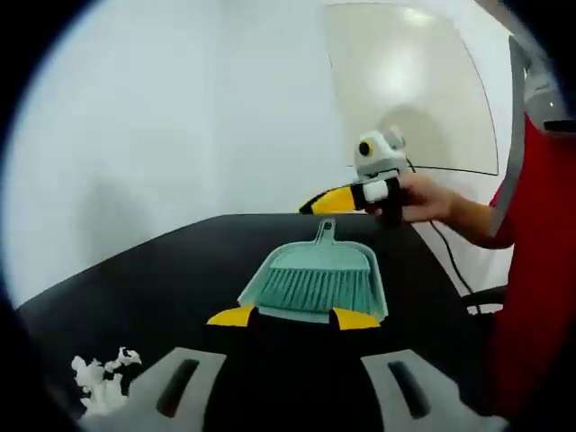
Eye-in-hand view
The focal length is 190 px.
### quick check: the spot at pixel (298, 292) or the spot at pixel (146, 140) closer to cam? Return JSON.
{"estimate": "spot at pixel (298, 292)"}

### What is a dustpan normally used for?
It is used to collect dirt and debris swept up with a brush.

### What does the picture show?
It shows a gripper's view of a dustpan and brush on a black table, with a person in red holding a similar device nearby.

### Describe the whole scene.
A pale green dustpan with a brush lies on a black tabletop, in front of a gripper with yellow-tipped fingers. Some crumpled white scraps sit at the lower left. On the right, a person in red holds another device with a yellow tip, against a white wall.

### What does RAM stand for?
Random access memory

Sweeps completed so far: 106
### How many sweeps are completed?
106 sweeps

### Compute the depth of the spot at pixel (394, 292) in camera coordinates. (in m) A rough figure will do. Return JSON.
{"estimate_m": 0.18}

